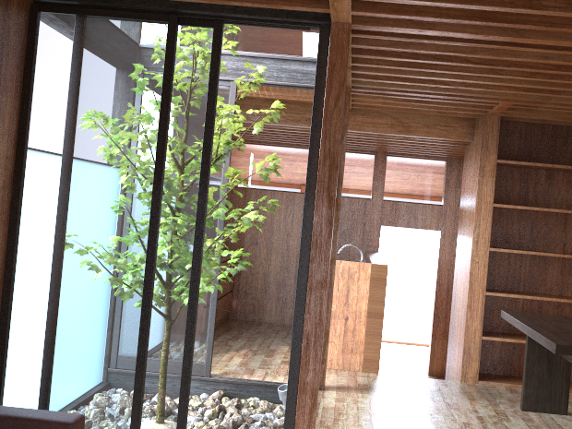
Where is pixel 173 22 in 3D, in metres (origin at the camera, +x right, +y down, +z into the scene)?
(-0.57, -0.98, 4.19)

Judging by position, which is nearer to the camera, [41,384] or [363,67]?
[41,384]

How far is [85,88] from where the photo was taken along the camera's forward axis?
13.9 feet

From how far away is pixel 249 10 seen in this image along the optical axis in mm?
4146

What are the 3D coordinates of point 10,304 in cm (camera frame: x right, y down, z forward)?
(-141, 46, 427)

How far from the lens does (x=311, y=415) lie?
162 inches

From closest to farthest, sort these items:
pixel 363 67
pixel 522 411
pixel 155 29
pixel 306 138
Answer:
pixel 155 29
pixel 363 67
pixel 522 411
pixel 306 138

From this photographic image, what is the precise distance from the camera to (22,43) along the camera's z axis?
4.22m

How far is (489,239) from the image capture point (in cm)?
692

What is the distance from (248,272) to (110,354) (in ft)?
17.7

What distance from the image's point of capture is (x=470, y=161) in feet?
24.5

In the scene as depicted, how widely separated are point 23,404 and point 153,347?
0.72 meters

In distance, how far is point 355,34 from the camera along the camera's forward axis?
433 centimetres

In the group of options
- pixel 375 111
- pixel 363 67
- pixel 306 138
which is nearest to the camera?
pixel 363 67

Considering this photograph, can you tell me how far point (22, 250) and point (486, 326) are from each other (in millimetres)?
4448

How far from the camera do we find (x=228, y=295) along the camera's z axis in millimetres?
9199

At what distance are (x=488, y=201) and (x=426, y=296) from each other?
4893 millimetres

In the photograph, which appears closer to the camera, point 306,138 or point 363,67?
point 363,67

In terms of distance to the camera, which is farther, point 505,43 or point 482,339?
point 482,339

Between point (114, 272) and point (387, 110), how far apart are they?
146 inches

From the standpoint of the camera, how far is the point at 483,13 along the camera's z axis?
3805 millimetres

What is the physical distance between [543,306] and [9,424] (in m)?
5.33

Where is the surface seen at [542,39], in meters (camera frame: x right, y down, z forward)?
(1.29, -0.88, 4.03)
